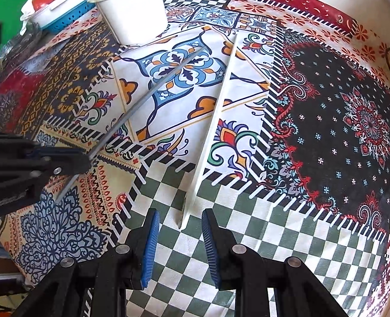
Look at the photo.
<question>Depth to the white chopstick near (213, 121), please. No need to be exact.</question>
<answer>15 centimeters</answer>
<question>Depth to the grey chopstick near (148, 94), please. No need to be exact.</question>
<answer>17 centimeters</answer>
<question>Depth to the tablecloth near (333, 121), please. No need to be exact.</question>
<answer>15 centimeters</answer>
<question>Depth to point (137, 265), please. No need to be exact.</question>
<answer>7 centimeters</answer>
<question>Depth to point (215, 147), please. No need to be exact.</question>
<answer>15 centimeters</answer>
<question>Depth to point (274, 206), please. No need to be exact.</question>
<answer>13 centimeters</answer>
